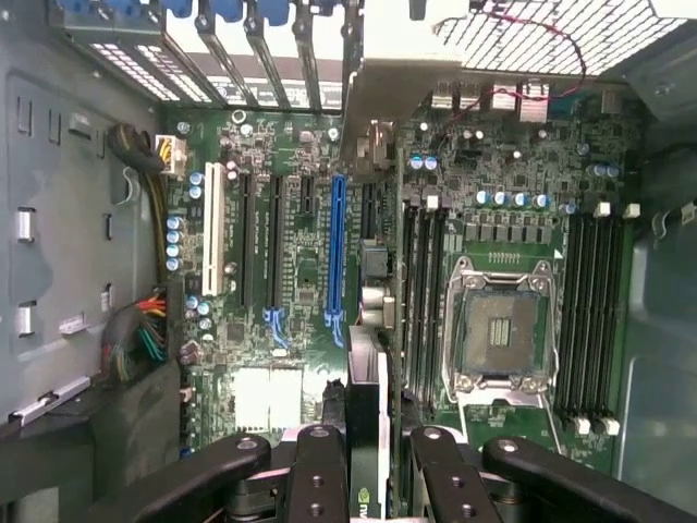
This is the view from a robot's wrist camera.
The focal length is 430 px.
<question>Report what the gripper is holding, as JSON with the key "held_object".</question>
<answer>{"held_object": "graphics card with an NVIDIA logo"}</answer>
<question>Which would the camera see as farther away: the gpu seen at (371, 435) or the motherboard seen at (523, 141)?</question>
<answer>motherboard</answer>
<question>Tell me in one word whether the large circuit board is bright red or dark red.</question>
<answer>Green</answer>
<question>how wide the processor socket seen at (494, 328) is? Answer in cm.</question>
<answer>7.8</answer>
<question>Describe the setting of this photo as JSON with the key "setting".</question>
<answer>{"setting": "inside an open computer case"}</answer>
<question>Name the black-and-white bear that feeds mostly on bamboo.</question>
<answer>The giant panda</answer>
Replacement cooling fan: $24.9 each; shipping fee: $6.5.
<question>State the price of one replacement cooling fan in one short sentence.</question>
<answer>One replacement cooling fan costs $24.9.</answer>
